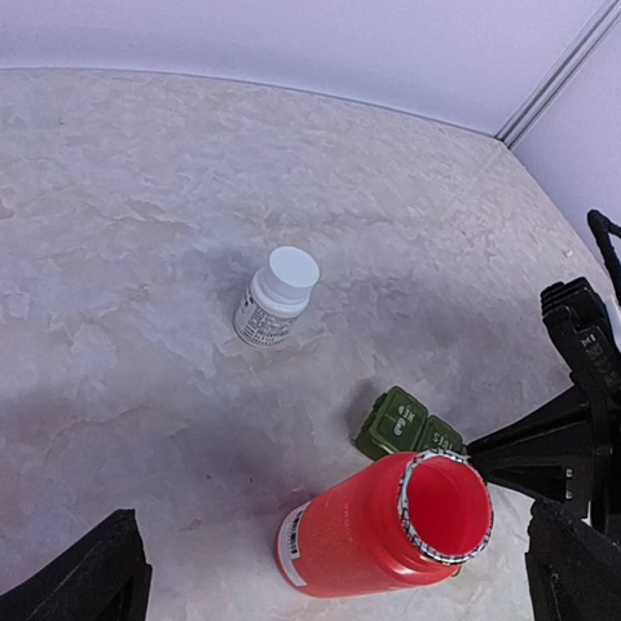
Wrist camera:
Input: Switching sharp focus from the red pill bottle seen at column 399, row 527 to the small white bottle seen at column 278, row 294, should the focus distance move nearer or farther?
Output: Farther
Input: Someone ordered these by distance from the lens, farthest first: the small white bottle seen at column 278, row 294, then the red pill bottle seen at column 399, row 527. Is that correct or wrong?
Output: Correct
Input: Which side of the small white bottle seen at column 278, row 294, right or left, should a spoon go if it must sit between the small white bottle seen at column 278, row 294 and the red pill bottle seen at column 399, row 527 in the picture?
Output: Right
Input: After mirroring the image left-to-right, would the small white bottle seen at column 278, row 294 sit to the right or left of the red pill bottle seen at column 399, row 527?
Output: Right
